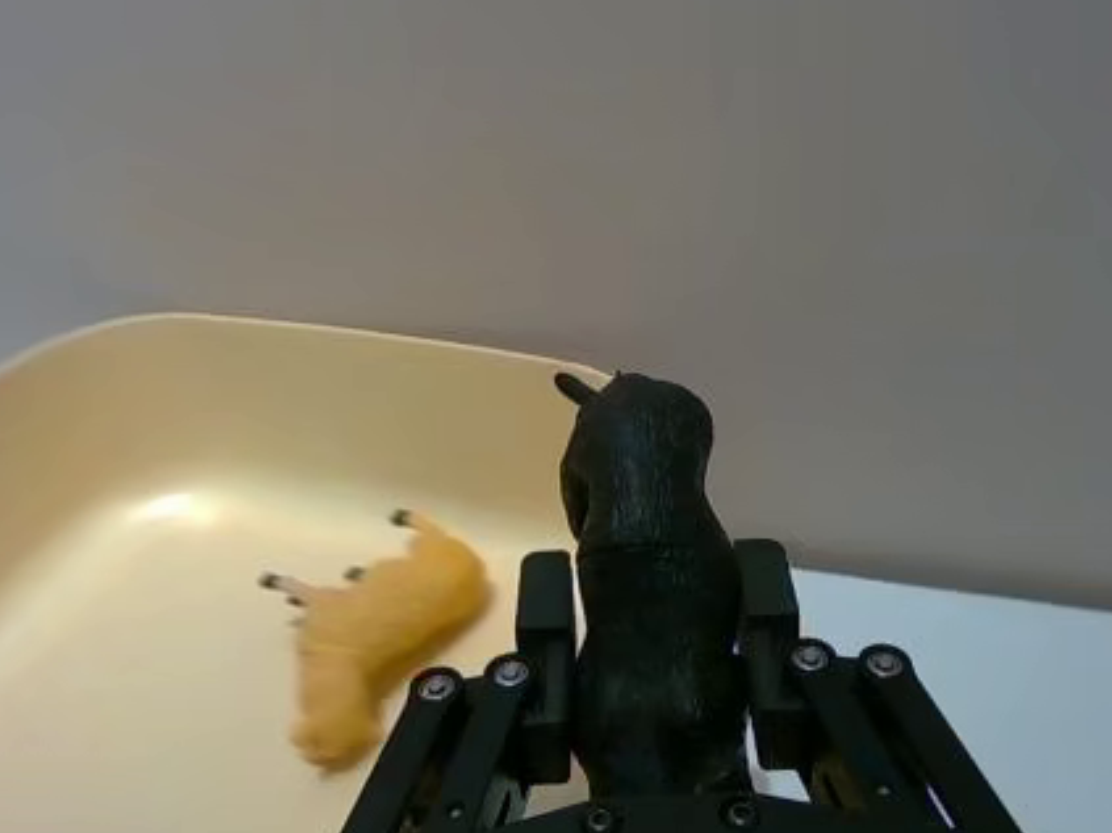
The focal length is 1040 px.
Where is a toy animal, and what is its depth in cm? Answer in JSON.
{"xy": [645, 524], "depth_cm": 16.2}
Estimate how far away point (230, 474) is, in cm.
40.5
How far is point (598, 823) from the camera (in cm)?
11.5
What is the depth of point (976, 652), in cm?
33.0
